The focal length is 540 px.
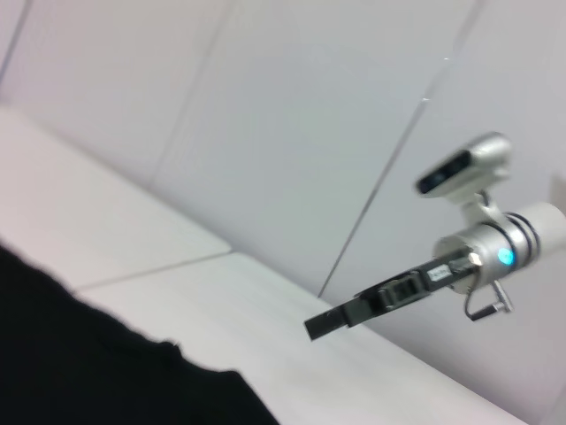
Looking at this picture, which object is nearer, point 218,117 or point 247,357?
point 247,357

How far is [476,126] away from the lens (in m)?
0.839

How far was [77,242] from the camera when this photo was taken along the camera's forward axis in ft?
2.192

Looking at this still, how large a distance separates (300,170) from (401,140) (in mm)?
176

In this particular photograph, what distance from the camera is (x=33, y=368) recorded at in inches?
16.50

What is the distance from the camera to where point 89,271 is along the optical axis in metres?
0.611

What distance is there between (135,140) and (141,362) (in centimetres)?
61.5

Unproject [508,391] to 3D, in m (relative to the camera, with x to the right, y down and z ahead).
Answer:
(0.360, 0.275, 0.850)

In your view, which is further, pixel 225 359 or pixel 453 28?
pixel 453 28

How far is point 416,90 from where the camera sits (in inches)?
33.89

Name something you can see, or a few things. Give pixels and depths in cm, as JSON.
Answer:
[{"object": "pale wall", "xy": [265, 106], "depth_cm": 93.7}, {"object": "shirt", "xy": [88, 371], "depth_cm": 44.5}]

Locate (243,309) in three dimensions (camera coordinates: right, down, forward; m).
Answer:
(-0.044, 0.124, 0.712)

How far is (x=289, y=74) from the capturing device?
0.920 metres

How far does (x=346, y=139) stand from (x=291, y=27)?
0.212m

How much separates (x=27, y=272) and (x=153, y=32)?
59.2 cm

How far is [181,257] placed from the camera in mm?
784

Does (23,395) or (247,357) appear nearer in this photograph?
(23,395)

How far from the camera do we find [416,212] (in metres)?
0.875
